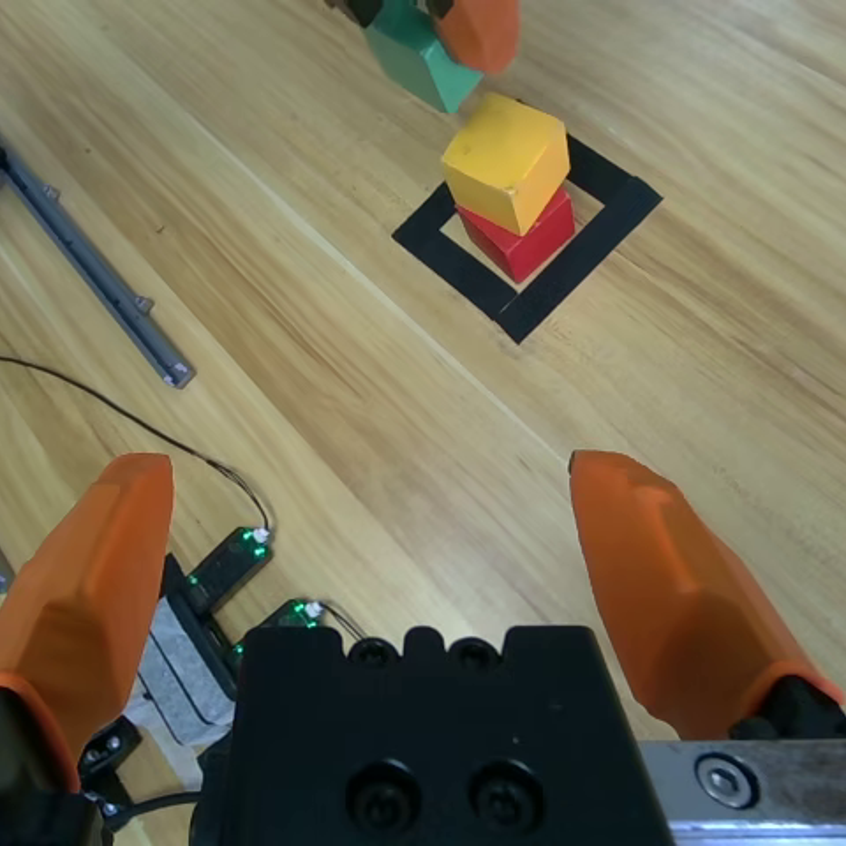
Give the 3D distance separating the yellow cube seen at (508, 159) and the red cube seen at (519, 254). 0.058m
